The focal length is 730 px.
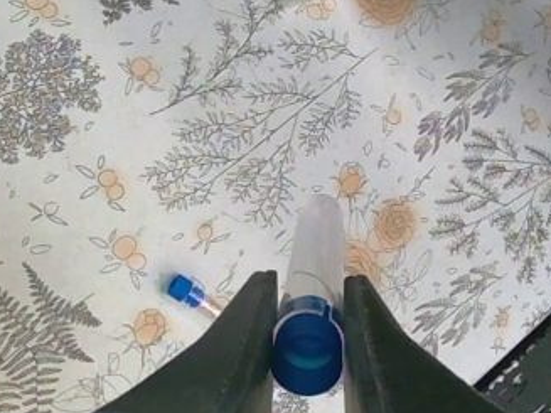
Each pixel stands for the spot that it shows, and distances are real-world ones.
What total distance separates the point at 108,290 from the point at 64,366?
4.3 centimetres

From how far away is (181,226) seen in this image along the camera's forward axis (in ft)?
1.290

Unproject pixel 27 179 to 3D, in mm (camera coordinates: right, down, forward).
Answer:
(-123, -14, 370)

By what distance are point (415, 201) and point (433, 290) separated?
0.184 ft

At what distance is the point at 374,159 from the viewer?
1.403 ft

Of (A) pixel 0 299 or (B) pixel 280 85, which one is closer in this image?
(A) pixel 0 299

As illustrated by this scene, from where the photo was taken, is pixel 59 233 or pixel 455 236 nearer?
pixel 59 233

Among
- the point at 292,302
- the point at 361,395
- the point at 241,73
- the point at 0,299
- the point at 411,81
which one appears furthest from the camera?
the point at 411,81

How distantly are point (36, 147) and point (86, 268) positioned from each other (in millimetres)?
66

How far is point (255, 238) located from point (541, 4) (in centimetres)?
24.6

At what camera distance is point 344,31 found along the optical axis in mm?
421

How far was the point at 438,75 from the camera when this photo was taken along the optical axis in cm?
44.0

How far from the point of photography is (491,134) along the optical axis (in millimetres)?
452

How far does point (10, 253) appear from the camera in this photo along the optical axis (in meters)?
0.368

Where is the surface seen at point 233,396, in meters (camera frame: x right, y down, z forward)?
(-0.005, 0.022, 0.085)

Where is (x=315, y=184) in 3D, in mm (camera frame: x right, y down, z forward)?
(24, -13, 416)

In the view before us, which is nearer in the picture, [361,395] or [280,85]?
[361,395]

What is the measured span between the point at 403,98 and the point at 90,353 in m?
0.228

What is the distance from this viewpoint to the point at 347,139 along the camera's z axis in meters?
0.422

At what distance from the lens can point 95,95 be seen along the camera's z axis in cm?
37.9

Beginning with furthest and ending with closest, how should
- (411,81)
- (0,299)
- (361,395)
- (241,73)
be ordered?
(411,81), (241,73), (0,299), (361,395)

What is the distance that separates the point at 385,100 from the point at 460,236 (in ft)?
0.320

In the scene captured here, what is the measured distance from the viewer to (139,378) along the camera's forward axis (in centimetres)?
38.7
